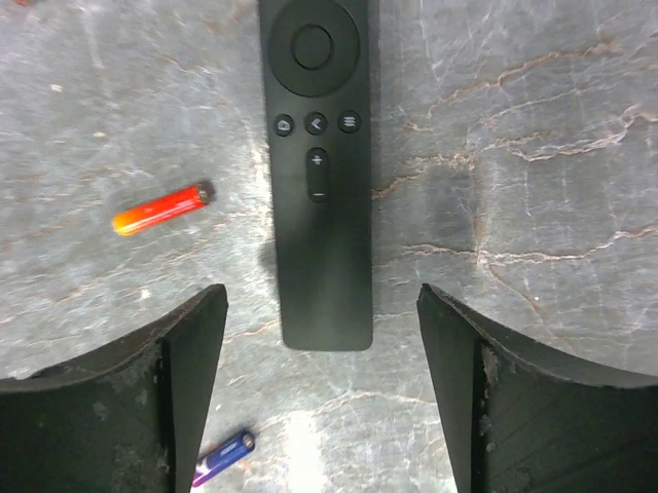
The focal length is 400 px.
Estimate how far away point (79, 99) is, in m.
0.169
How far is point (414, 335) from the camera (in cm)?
17.2
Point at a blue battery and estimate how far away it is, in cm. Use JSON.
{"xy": [241, 444], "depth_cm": 19.3}
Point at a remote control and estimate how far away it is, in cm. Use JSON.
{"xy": [314, 40], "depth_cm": 13.6}
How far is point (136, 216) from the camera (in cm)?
16.9
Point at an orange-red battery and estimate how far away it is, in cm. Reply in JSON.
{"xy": [192, 197], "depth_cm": 16.2}
